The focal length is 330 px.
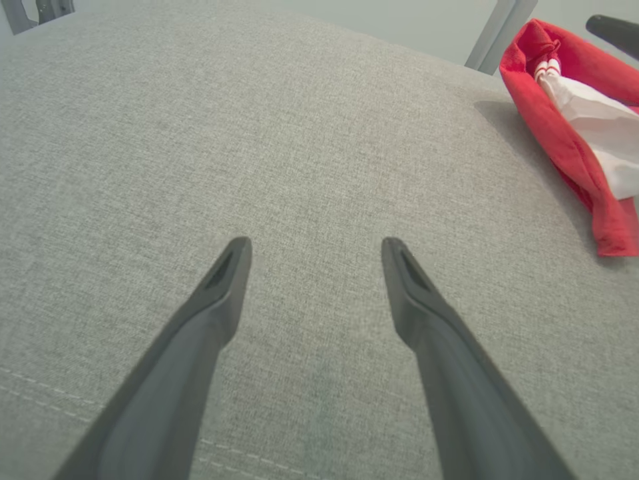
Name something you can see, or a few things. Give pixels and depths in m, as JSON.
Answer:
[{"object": "garment", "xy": [552, 134], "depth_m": 0.246}]

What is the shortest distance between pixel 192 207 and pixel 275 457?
125 mm

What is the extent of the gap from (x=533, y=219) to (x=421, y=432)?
16.0cm

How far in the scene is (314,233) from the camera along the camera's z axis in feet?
0.596

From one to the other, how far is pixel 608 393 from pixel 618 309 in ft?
0.180

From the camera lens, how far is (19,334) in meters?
0.130

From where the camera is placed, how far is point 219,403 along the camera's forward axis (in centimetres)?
13.6

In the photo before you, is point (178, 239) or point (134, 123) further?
point (134, 123)

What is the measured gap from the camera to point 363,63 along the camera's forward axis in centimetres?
31.8

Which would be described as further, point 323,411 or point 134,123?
point 134,123

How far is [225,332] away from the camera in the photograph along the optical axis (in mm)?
84

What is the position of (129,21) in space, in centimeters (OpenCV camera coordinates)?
(-18.0, -20.8, 28.8)

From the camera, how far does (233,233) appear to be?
0.172 metres

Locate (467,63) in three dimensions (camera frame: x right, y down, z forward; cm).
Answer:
(32.0, -38.2, 69.7)

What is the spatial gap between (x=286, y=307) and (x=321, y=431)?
55 millimetres

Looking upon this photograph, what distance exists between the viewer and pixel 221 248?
166 millimetres

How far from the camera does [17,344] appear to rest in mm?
129

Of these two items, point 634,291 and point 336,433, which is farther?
point 634,291
